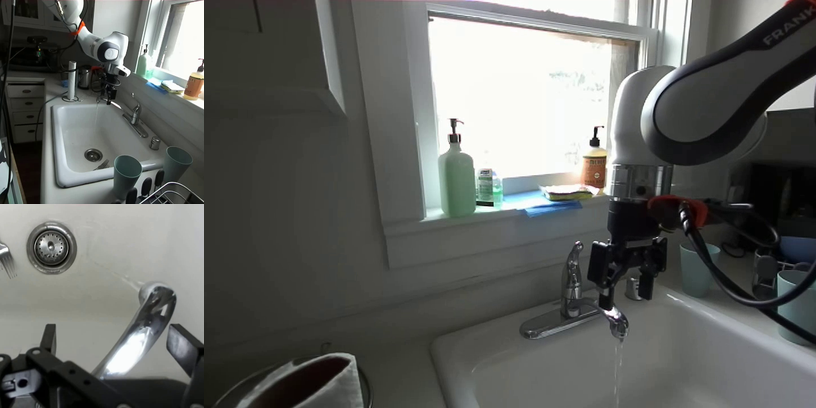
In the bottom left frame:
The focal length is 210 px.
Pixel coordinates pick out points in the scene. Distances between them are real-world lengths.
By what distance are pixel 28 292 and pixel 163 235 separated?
344 mm

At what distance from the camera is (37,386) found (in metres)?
0.113

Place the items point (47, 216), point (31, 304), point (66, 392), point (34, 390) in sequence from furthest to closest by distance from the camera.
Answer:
point (31, 304) > point (47, 216) > point (34, 390) > point (66, 392)

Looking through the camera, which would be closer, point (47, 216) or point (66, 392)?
point (66, 392)

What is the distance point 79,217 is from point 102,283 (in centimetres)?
15.9

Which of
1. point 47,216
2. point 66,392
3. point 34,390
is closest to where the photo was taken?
point 66,392

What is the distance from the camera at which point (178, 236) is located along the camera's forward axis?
51.4cm

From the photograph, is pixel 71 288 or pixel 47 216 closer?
pixel 47 216

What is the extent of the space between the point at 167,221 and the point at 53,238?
26.3 cm

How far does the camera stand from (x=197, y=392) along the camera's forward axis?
81 millimetres

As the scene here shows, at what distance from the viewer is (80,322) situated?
530 millimetres

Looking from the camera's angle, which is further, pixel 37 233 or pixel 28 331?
pixel 28 331

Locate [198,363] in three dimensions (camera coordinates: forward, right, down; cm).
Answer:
(10.4, 4.5, 2.7)

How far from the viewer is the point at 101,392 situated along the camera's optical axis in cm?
7.8

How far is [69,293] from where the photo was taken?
0.506 metres

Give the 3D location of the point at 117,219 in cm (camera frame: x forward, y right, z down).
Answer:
(47.6, 3.3, -19.3)

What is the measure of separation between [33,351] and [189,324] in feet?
1.714

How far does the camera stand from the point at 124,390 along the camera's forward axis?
0.090 m

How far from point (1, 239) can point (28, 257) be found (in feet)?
0.220

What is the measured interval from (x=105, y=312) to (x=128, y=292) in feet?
0.245

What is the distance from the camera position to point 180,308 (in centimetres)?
56.0

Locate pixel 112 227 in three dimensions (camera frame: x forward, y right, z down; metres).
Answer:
(0.480, 0.023, -0.178)

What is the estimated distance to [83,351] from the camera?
486 millimetres
